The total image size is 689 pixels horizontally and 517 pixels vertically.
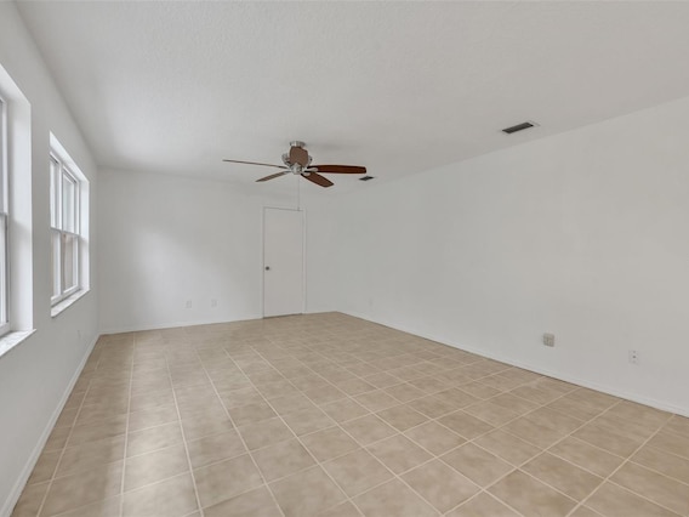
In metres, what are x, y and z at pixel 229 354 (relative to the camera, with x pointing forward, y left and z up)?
(3.91, 1.36, -1.15)

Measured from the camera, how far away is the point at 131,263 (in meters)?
4.93

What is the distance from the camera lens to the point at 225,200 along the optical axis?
18.4ft

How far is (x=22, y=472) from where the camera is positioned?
1.70 m

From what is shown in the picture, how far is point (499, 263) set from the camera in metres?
3.81

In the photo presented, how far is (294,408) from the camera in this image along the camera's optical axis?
102 inches

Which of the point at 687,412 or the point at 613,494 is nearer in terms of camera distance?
the point at 613,494

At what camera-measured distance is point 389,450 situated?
6.69 ft

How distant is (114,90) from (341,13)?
6.22 feet

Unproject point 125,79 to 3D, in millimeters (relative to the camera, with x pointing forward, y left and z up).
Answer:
(2333, 1546, 1263)

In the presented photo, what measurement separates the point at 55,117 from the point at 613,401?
4.92m

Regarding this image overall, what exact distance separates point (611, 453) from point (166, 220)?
5728mm

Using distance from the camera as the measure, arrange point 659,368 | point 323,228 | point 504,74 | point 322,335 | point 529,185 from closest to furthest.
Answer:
point 504,74 → point 659,368 → point 529,185 → point 322,335 → point 323,228

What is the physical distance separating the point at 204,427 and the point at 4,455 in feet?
3.32

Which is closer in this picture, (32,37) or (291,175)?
(32,37)

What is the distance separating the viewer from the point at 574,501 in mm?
1632

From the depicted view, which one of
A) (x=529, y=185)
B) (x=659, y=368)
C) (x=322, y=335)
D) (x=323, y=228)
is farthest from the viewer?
(x=323, y=228)

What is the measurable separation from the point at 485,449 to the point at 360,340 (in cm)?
264

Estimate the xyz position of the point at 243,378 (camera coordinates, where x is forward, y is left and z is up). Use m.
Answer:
(3.20, 0.98, -1.16)

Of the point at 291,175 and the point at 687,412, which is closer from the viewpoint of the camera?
the point at 687,412

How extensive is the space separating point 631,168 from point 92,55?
411 cm

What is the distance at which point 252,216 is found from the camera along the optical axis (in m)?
5.92

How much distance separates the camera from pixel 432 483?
175cm
